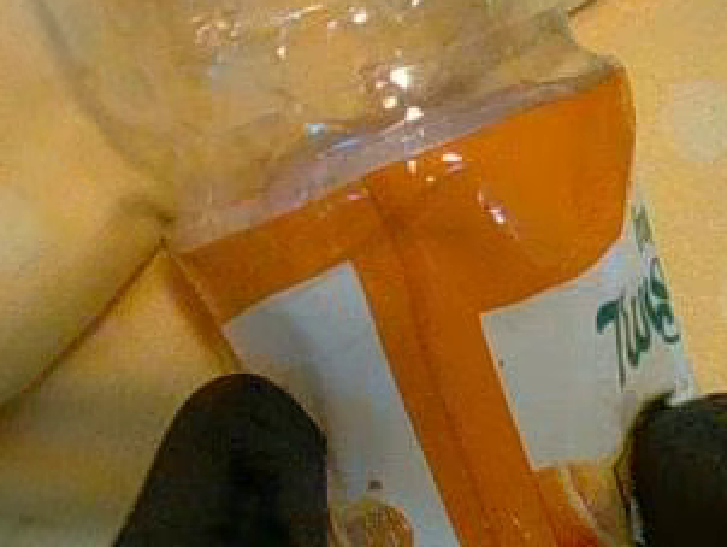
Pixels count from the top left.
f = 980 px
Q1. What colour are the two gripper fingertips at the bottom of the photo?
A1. Black

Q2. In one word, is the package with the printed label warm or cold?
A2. Unknown

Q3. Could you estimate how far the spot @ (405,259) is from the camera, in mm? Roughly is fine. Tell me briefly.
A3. Close to 87 mm.

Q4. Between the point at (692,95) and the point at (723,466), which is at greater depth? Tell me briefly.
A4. The point at (692,95), I'd say.

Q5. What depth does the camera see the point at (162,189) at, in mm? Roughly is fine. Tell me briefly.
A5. About 99 mm from the camera.

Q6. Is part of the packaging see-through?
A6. Yes, the upper part of the packaging is clear plastic.

